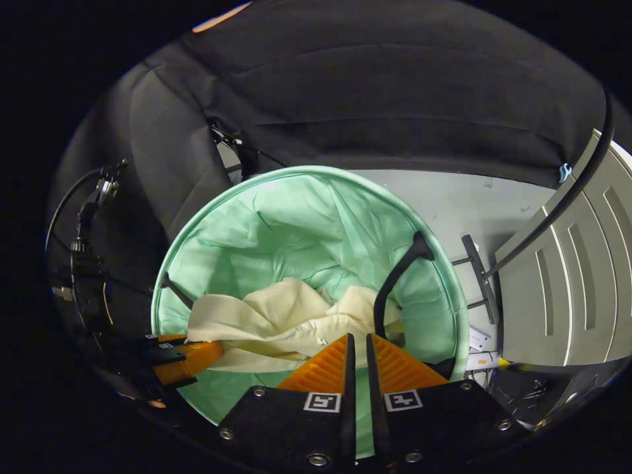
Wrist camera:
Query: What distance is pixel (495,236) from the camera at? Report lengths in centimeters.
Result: about 54.9 centimeters
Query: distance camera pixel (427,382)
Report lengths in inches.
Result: about 2.7 inches
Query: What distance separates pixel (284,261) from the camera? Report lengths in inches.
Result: about 16.2 inches
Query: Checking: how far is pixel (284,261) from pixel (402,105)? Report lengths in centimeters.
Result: about 72.6 centimeters
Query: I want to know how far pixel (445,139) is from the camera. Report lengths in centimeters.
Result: about 64.3 centimeters
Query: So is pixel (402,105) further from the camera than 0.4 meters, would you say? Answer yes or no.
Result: yes
